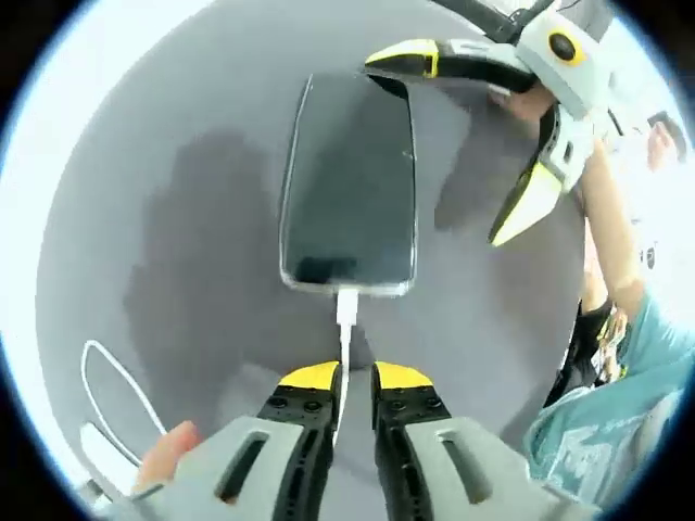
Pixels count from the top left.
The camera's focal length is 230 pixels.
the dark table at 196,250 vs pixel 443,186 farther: pixel 443,186
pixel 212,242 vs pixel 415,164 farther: pixel 415,164
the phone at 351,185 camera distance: 13 cm
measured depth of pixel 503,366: 14 cm
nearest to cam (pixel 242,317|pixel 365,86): pixel 242,317
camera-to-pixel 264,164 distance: 13 cm
